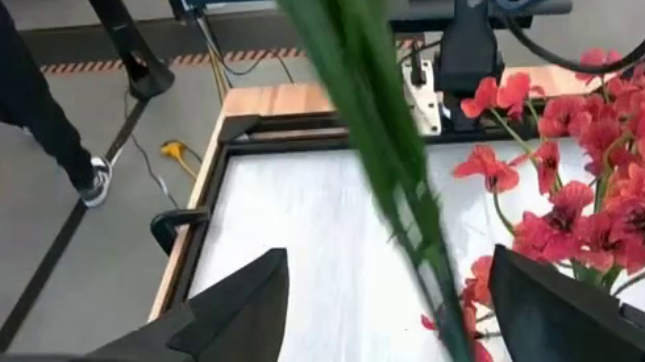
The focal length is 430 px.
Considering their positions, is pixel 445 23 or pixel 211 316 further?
pixel 445 23

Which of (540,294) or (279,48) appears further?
(279,48)

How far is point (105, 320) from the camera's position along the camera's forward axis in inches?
60.05

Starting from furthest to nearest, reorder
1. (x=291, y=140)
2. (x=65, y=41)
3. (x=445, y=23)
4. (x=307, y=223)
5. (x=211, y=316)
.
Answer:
(x=65, y=41) → (x=445, y=23) → (x=291, y=140) → (x=307, y=223) → (x=211, y=316)

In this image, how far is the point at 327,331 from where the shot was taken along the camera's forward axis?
1.543 feet

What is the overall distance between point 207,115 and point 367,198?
1779 mm

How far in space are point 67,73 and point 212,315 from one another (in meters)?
3.077

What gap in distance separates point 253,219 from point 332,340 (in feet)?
0.680

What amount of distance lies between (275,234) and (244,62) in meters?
1.988

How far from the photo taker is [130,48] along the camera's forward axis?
2.310 metres

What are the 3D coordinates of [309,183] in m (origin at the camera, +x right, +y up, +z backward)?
(-0.017, -0.004, -0.618)

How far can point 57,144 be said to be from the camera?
1.658 meters

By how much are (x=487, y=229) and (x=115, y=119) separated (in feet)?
7.298

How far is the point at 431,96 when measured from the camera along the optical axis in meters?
0.673

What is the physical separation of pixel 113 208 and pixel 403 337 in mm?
1730

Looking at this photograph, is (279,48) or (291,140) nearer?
(291,140)

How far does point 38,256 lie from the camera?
1743mm

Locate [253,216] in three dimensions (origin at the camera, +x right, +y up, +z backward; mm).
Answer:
(-94, -49, -597)

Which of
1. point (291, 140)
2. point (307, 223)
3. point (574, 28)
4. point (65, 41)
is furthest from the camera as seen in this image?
point (65, 41)

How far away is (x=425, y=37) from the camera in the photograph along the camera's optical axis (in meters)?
0.783

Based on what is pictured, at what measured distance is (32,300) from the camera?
162.5 centimetres

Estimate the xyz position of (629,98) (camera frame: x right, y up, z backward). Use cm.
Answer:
(16.8, 4.6, -22.1)

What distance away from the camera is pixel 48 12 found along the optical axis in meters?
3.219
